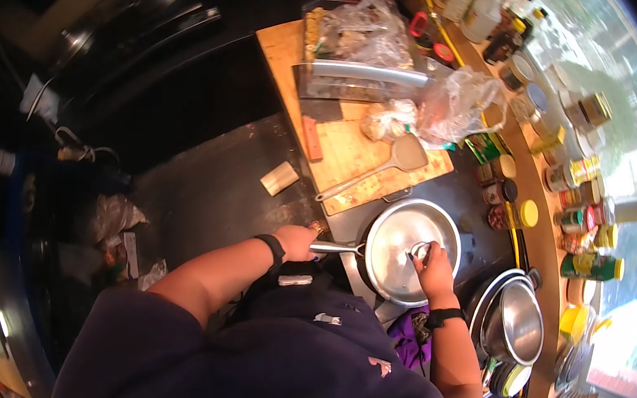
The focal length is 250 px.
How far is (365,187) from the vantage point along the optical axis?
24.79 inches

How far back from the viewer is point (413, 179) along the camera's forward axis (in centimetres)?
65.1

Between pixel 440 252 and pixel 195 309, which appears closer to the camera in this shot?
pixel 195 309

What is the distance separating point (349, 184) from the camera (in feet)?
2.060

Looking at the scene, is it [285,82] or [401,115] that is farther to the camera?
[285,82]

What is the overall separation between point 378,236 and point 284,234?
0.303m

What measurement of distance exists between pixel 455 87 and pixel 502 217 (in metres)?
0.394

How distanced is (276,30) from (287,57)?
0.428 ft

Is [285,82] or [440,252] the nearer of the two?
[440,252]

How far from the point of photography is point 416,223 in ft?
2.059

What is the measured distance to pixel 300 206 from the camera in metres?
1.355

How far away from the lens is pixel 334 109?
0.651m

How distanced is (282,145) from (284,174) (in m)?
0.180

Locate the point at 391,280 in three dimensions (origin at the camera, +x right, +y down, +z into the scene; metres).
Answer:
(0.194, 0.209, 0.613)

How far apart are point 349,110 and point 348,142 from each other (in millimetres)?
95

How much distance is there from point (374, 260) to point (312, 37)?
2.111 feet

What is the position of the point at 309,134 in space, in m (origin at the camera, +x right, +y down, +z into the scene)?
(-0.022, -0.161, 0.614)

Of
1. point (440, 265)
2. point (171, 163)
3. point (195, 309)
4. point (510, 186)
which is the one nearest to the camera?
point (195, 309)

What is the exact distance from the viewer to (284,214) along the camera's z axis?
1.332m

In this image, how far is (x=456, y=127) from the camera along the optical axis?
574mm

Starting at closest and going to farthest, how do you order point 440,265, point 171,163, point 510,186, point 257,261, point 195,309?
1. point 195,309
2. point 257,261
3. point 440,265
4. point 510,186
5. point 171,163

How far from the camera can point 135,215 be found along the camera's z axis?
1228 millimetres

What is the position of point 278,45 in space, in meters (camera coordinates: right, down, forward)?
(-0.116, -0.483, 0.674)
